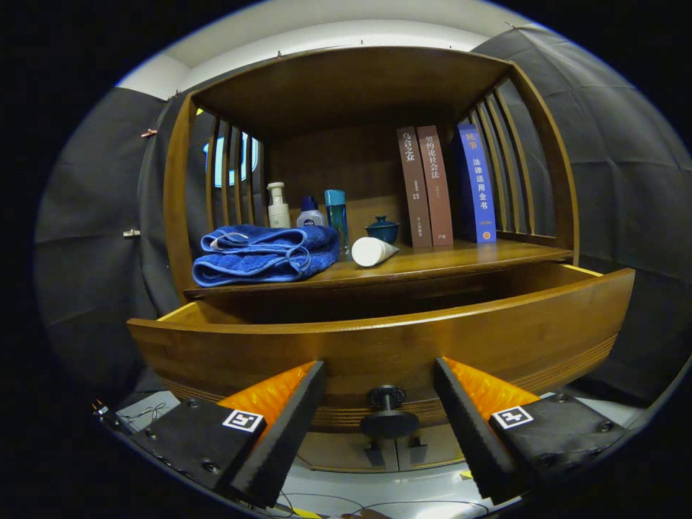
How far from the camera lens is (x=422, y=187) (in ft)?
1.284

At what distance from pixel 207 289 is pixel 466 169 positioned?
46.7 cm

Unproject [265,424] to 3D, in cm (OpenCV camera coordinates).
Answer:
(-3.5, 7.2, 6.5)

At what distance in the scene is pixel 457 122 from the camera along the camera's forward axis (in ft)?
1.551

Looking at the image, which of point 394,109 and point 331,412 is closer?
point 331,412

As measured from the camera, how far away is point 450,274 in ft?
0.746

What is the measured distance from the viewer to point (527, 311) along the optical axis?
12.1 centimetres

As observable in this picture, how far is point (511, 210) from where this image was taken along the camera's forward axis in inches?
13.52

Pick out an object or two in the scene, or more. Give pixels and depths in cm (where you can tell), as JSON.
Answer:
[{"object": "white tube", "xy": [373, 251], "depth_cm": 27.1}, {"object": "countertop", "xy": [459, 258]}, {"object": "drawer knob", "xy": [387, 412]}, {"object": "folded blue towel", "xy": [264, 254], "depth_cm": 26.9}]

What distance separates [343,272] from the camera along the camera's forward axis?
27.2cm

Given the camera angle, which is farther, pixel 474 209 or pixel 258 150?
pixel 258 150

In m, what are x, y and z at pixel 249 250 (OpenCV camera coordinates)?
(-0.117, -0.013, 0.268)

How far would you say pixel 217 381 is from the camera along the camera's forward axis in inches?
6.12

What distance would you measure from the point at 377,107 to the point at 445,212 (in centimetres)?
32.3

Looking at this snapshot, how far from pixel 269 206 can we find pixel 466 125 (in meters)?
0.433

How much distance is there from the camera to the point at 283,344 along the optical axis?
0.464 feet

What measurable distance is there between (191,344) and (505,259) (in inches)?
12.91

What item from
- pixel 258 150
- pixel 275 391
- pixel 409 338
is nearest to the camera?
pixel 275 391
